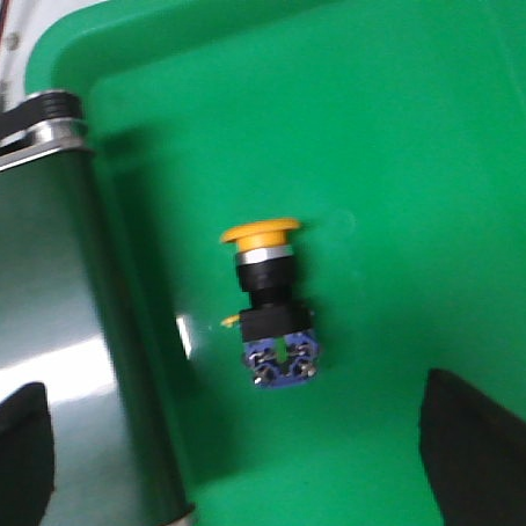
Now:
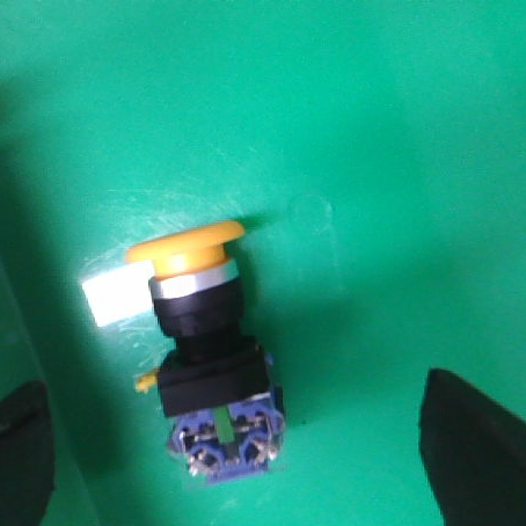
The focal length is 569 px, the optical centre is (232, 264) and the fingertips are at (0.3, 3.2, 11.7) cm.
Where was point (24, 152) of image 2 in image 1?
[152, 174]
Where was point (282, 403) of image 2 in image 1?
[317, 343]
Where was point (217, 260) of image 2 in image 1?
[281, 242]
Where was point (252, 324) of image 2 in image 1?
[300, 293]
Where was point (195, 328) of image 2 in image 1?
[265, 283]
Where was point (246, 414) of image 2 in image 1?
[296, 343]
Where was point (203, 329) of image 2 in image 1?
[270, 284]
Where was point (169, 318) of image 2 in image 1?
[248, 276]
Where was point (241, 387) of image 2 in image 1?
[294, 323]
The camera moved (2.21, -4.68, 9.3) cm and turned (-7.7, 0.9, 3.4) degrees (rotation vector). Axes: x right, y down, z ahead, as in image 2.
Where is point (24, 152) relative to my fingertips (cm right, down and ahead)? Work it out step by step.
In image 1: (152, 174)
Lens distortion: small
Corrected for the turn = (152, 174) rotated by (7.7, -0.9, -3.4) degrees = (133, 99)
Shift in x = 133 - 24 = 109 px
Pixels from centre = 133 - 232 = -99 px
Depth = (focal length · move right - pixels from centre · move ahead) / shift = (569 · 2.21 - (-99) · 9.3) / 109 = (1257.49 - (-920.7)) / 109 = 2178.19 / 109 = 20.0 cm
Right of the camera = (x - centre x) · depth / focal length = (24 - 232) · 20.0 / 569 = -7.3 cm
Down from the camera = (y - centre y) · depth / focal length = (152 - 264) · 20.0 / 569 = -3.9 cm
Offset = (right, down, depth) - fingertips = (-7.3, -3.9, 20.0) - (0.3, 3.2, 11.7) = (-7.6, -7.1, 8.3) cm
Between the fingers? no
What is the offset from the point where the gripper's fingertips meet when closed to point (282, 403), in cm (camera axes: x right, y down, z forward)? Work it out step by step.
In image 1: (317, 343)
Lens distortion: small
Corrected for the turn = (317, 343) rotated by (7.7, -0.9, -3.4) degrees = (309, 261)
Shift in y = 261 - 403 = -142 px
Pixels from centre = 261 - 264 = -3 px
Depth = (focal length · move down - pixels from centre · move ahead) / shift = (569 · (-4.68) - (-3) · 9.3) / (-142) = (-2662.92 - (-27.9)) / (-142) = -2635.02 / (-142) = 18.6 cm
Right of the camera = (x - centre x) · depth / focal length = (282 - 232) · 18.6 / 569 = 1.6 cm
Down from the camera = (y - centre y) · depth / focal length = (403 - 264) · 18.6 / 569 = 4.5 cm
Offset = (right, down, depth) - fingertips = (1.6, 4.5, 18.6) - (0.3, 3.2, 11.7) = (1.3, 1.3, 6.9) cm
Between the fingers? no
